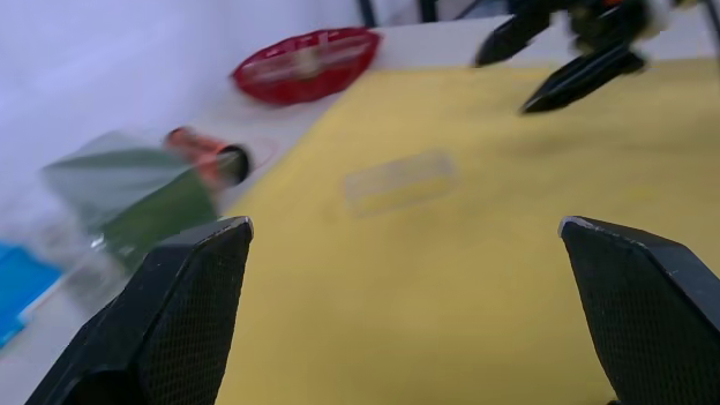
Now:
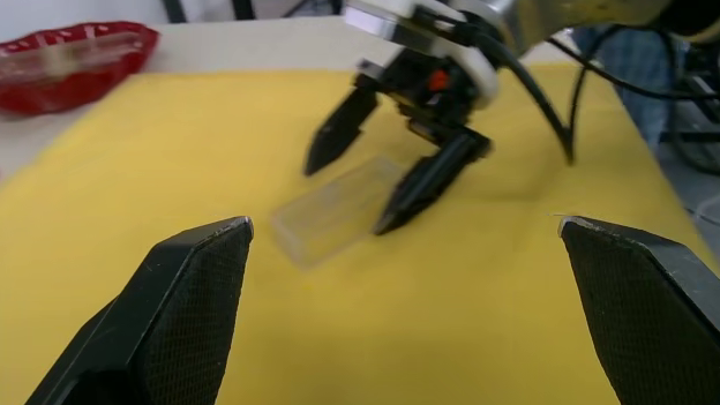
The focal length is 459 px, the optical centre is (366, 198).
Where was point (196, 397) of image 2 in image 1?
on the gripper
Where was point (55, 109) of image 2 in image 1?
[309, 98]
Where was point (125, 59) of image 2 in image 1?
[358, 58]
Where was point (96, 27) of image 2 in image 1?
[329, 33]
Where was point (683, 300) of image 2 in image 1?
on the gripper
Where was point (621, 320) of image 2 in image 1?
on the gripper
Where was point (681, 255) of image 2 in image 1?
on the gripper
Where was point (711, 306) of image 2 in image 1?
on the gripper
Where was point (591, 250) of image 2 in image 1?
on the gripper
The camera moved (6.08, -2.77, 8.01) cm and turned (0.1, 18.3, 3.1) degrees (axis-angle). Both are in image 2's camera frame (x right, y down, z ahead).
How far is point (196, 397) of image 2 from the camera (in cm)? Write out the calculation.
Match in image 1: it moves with the camera, so can't triangulate
Estimated depth: about 7.1 cm
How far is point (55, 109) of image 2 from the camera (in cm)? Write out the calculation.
Match in image 1: (309, 98)
Lens distortion: small
With the camera's turn undone = (309, 98) rotated by (-0.1, -18.3, -3.1) degrees = (142, 97)
Disparity in x = 142 - 55 = 87 px
Pixels from centre = 142 - 366 = -224 px
Depth = (focal length * move right - pixels from centre * move ahead) / disparity = (459 * 6.08 - (-224) * 8.01) / 87 = (2790.72 - (-1794.24)) / 87 = 4584.96 / 87 = 52.7 cm
